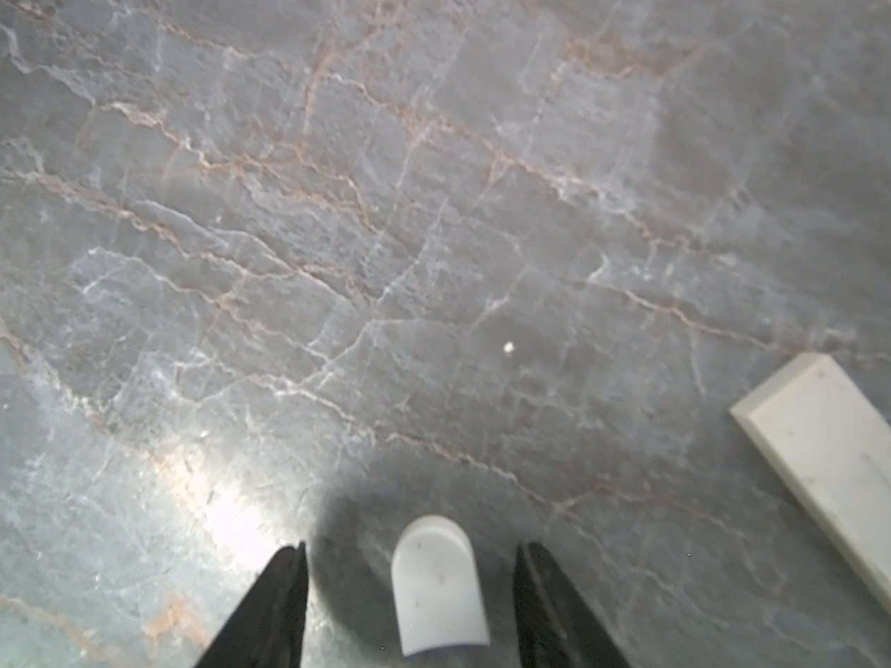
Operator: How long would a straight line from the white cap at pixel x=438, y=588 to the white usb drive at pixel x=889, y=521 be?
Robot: 8 cm
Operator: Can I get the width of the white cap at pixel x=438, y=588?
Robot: 2 cm
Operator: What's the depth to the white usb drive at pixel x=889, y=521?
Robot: 8 cm
